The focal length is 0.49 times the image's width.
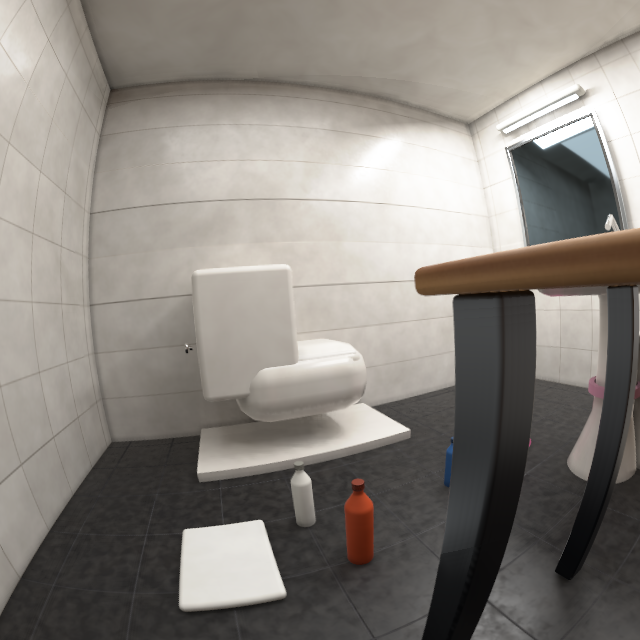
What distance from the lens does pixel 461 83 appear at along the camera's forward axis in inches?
74.22

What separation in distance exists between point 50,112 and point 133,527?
1871 mm

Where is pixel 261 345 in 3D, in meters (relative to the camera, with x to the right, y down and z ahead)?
(-0.269, 0.117, 1.416)

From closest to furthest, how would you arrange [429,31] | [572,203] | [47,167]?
[47,167]
[429,31]
[572,203]

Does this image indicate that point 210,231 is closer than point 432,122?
Yes

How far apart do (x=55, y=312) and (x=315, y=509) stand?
1.488m

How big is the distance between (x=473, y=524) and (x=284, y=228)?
1953 mm

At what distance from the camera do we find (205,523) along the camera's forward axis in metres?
0.940

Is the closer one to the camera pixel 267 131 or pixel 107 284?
pixel 107 284

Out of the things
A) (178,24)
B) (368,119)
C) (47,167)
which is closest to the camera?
(47,167)

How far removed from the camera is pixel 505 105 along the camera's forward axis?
2.038 meters

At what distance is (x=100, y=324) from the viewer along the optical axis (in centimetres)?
161.5

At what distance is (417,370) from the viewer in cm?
233.5

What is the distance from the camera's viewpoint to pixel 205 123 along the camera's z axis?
1777 mm

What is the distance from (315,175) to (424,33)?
1.332 metres

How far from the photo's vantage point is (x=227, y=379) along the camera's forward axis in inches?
53.83

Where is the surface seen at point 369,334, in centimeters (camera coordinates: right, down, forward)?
(35.1, 10.3, 219.2)

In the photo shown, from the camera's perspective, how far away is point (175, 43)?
1.284 m

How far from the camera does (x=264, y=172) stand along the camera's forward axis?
192.7cm

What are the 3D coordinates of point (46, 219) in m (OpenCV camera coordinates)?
(-1.295, -0.476, 1.019)

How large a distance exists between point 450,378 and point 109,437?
2.630 m

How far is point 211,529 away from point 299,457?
607 mm

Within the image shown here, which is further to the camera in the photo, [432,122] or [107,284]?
[432,122]
